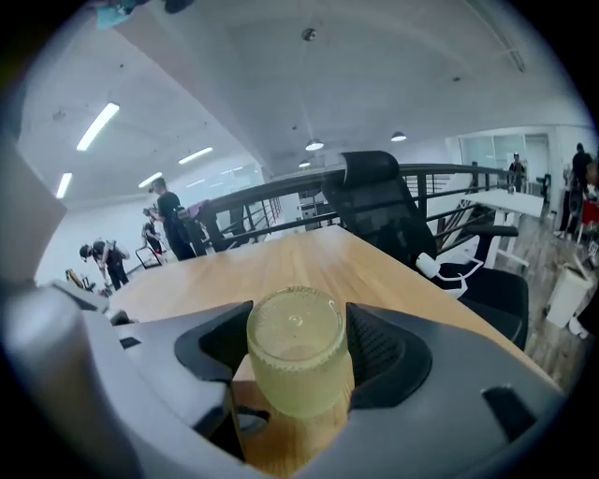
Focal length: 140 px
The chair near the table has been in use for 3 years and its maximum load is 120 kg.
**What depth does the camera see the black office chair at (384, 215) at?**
60.9 centimeters

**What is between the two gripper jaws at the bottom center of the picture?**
It is a pale yellowish-green, translucent round container.

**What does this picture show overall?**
A wide-angle view from a gripper holding a pale, translucent container over a wooden table, in a bright indoor space with several people in the background.

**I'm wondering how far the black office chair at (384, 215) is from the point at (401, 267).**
40.8 centimeters

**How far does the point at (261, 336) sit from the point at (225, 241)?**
88.8 centimeters

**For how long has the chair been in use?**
3 years

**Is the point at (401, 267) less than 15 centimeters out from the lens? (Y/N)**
N

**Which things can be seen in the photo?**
A gripper, a translucent container, a wooden table, an office chair, railings, ceiling lights and several people are in view.

